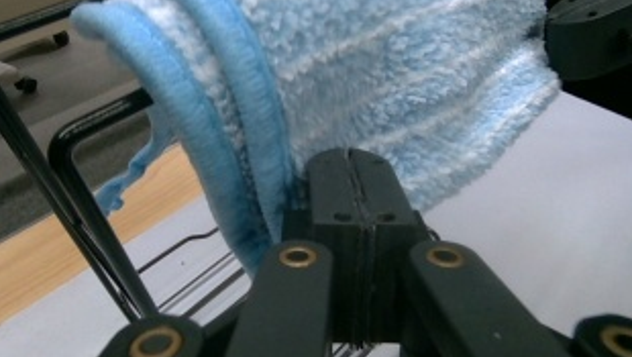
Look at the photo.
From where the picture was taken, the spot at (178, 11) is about 88mm away.
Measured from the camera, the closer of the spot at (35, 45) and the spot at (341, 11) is the spot at (341, 11).
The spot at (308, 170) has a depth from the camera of 97mm.
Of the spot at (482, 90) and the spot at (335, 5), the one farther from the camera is the spot at (482, 90).
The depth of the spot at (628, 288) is 362mm.
